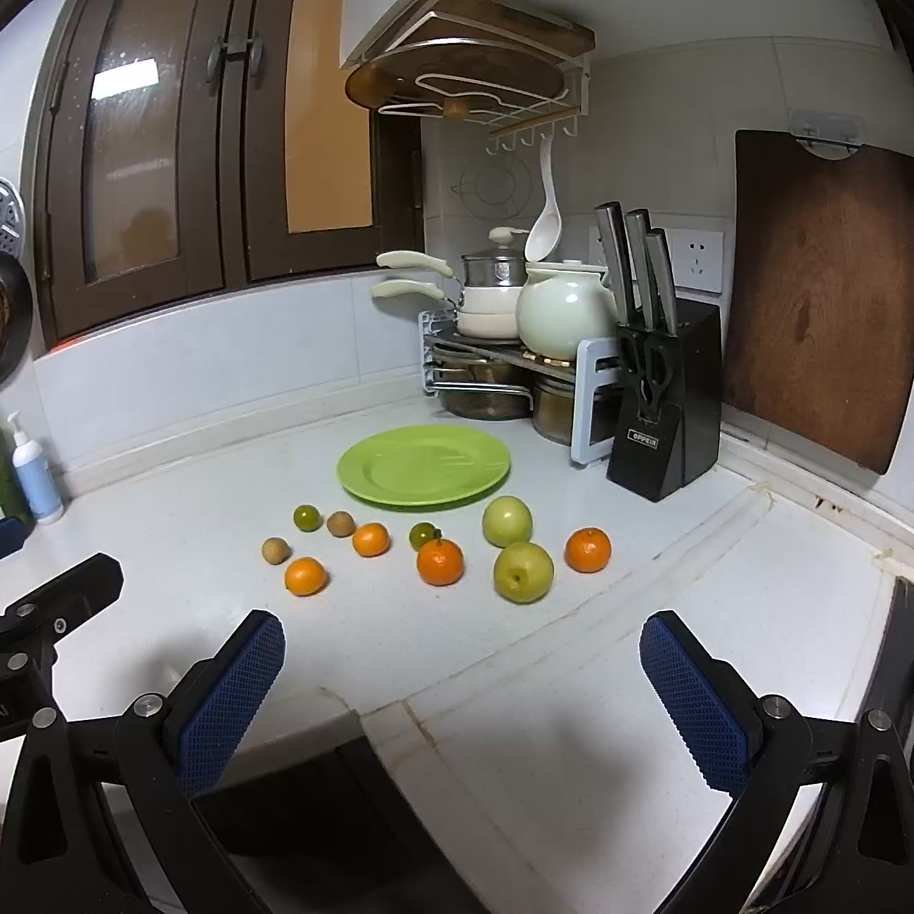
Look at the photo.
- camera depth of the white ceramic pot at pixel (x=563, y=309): 498 mm
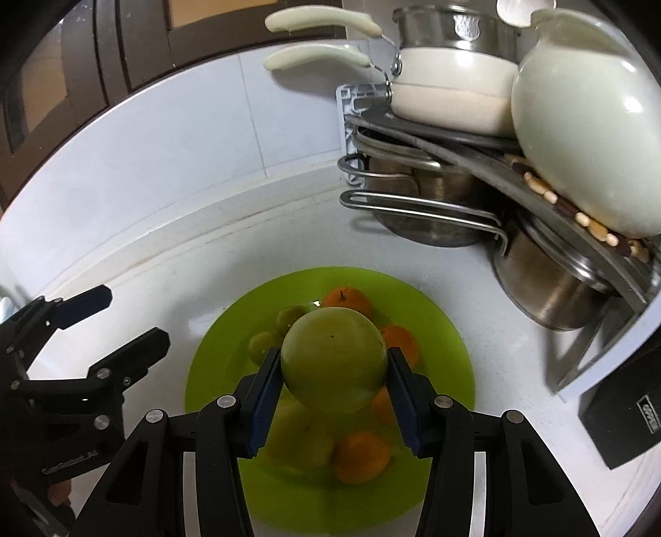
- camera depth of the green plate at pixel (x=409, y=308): 208 mm
